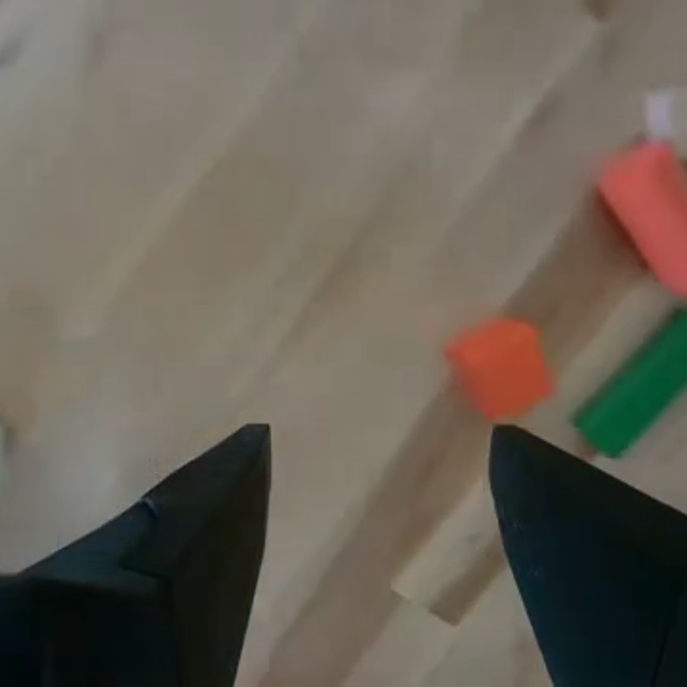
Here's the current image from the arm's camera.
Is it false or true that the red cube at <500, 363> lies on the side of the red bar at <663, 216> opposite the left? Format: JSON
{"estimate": "false"}
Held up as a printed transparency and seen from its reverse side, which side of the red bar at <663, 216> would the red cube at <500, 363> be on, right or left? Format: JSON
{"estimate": "right"}
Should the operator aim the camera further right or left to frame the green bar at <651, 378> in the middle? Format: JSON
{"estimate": "right"}
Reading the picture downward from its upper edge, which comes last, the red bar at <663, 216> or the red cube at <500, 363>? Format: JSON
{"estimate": "the red cube"}
